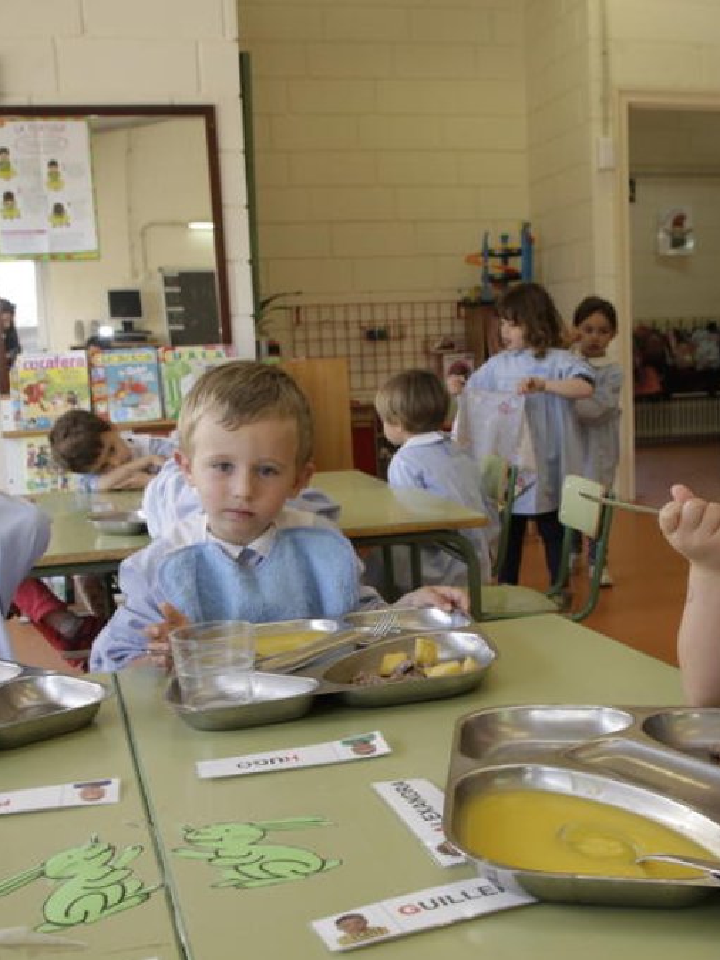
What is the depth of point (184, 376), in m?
4.367
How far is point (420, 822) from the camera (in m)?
0.906
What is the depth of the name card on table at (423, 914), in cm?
73.7
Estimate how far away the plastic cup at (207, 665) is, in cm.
117.7
